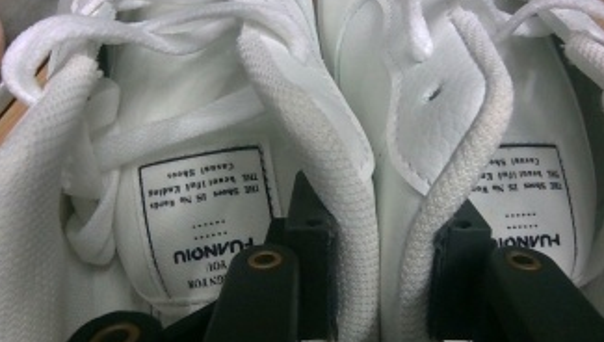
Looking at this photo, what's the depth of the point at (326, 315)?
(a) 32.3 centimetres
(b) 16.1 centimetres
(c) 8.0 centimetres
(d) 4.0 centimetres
(c) 8.0 centimetres
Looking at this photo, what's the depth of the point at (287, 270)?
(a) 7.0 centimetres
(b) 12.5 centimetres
(a) 7.0 centimetres
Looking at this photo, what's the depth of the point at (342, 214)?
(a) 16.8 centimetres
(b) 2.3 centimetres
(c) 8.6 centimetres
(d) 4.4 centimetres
(c) 8.6 centimetres
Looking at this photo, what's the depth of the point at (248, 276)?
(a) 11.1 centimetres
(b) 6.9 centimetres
(b) 6.9 centimetres
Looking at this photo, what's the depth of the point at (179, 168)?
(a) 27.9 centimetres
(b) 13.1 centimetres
(b) 13.1 centimetres
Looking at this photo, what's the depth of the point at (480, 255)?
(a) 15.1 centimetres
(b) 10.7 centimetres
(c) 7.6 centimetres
(c) 7.6 centimetres
